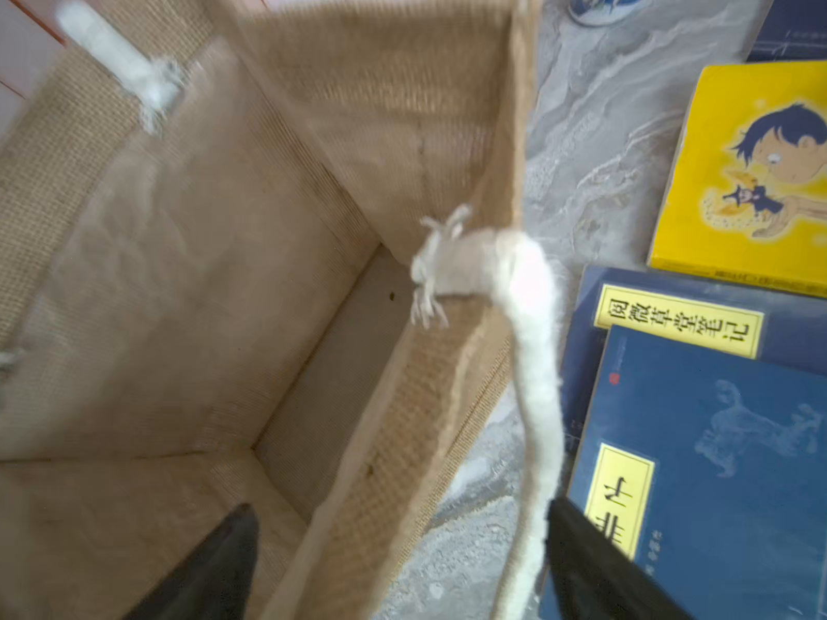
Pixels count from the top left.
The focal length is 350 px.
The navy book @ (x=722, y=459) lies roughly 217 millimetres from the fingertips.
Distance from the claw tips to the tan canvas bag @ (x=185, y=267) is estimated at 179 millimetres.
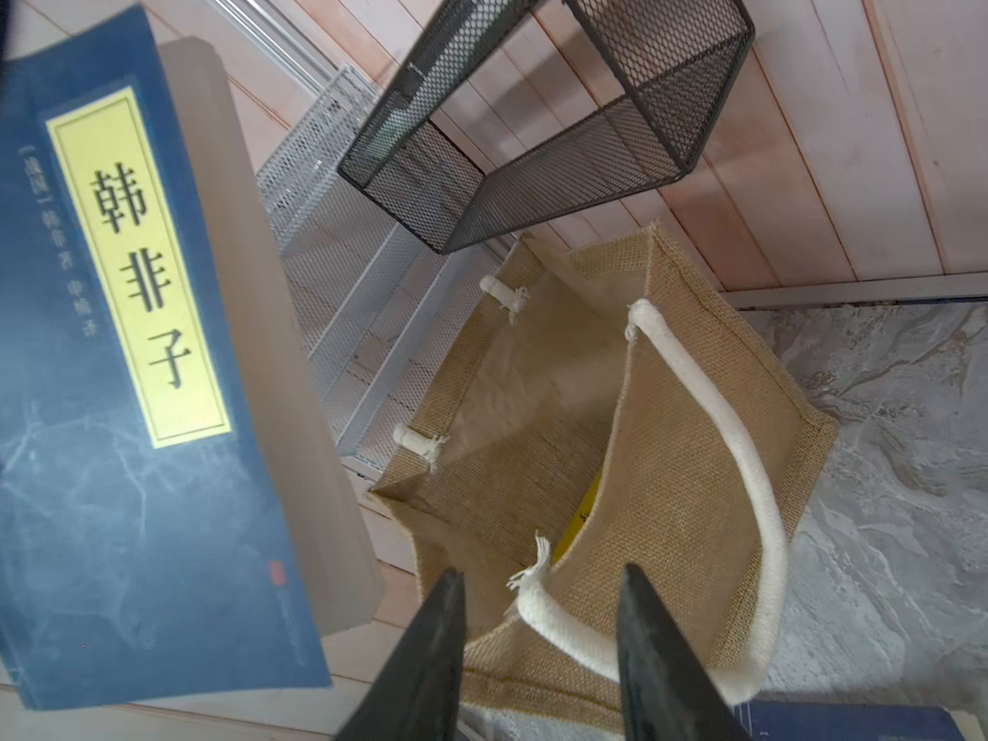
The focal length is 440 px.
The navy book @ (x=127, y=563) lies roughly 136 millimetres from the fingertips.
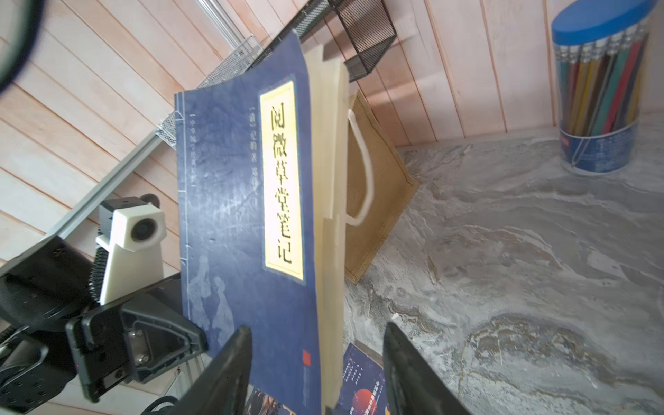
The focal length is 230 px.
The navy book @ (x=243, y=121) lies roughly 119 millimetres from the fingertips.
